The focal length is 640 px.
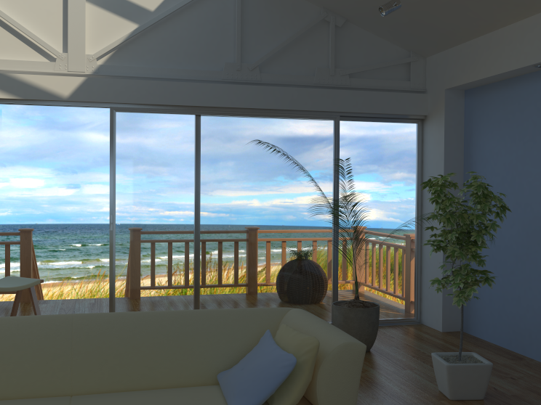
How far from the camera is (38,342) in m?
3.00

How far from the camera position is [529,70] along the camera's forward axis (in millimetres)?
4871

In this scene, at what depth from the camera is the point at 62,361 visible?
118 inches

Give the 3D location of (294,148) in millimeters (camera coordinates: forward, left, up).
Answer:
(5858, -214, 492)

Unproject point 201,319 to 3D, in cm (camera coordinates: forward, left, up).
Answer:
(327, 35, -60)

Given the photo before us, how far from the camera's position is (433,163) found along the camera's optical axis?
602 centimetres

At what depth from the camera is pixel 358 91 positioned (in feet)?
19.5

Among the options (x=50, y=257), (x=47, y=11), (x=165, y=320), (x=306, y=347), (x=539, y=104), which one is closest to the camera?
(x=306, y=347)

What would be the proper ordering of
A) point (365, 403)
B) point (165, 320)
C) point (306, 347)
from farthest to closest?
point (365, 403) > point (165, 320) > point (306, 347)

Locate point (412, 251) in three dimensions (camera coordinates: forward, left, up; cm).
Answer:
(624, -137, -47)

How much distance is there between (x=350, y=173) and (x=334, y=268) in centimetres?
100

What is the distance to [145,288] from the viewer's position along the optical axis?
18.2 feet

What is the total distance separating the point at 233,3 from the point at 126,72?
114cm

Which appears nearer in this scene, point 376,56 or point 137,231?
point 137,231

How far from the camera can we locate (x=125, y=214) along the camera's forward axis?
5.48 meters

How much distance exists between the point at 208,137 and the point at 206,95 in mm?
366

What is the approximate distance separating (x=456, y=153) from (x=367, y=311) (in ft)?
5.92

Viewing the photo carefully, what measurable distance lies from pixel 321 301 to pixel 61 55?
123 inches

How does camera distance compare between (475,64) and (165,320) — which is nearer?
(165,320)

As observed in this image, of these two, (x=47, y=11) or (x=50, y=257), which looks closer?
(x=47, y=11)

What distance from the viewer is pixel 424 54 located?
6.08 metres

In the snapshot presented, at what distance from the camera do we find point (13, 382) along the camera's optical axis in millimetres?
2915

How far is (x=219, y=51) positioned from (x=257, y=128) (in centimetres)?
75
